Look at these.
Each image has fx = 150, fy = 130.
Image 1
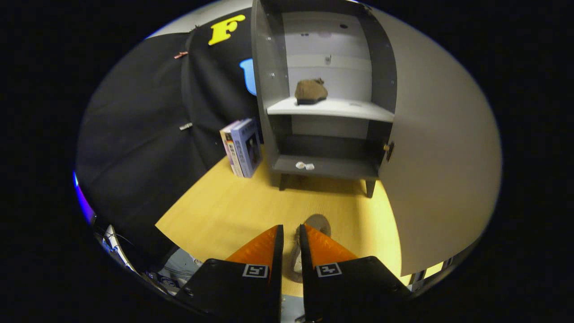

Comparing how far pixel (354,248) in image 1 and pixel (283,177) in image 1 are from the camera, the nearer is pixel (354,248) in image 1.
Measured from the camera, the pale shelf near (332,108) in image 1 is 0.31 meters away.
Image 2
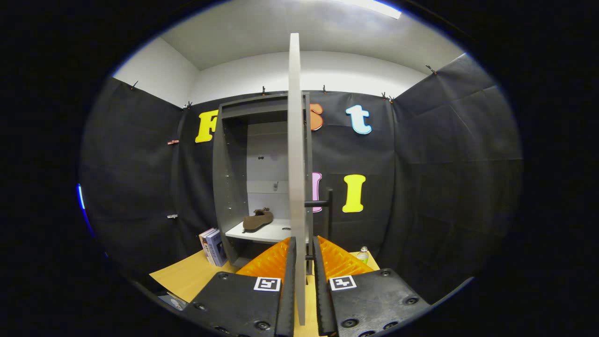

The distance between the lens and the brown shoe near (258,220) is 0.58 meters.
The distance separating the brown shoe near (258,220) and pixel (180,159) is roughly 0.89 meters.
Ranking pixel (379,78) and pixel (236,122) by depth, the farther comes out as pixel (379,78).
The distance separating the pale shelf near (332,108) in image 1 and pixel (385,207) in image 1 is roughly 0.40 meters.
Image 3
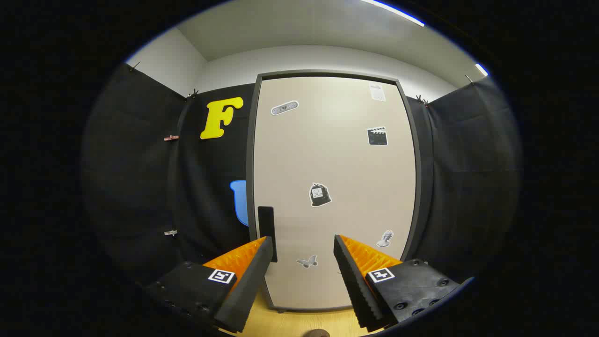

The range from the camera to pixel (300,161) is 0.30 meters.
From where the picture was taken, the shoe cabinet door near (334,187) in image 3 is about 0.29 meters away.
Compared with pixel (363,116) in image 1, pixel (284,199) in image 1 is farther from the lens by 0.20 meters.
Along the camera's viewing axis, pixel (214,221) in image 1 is 0.42 meters out.
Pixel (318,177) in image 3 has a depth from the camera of 0.29 meters.
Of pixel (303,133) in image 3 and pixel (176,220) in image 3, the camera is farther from pixel (176,220) in image 3.
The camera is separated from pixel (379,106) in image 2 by 0.93 meters.
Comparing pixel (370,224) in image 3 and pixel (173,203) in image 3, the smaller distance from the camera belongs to pixel (370,224) in image 3.
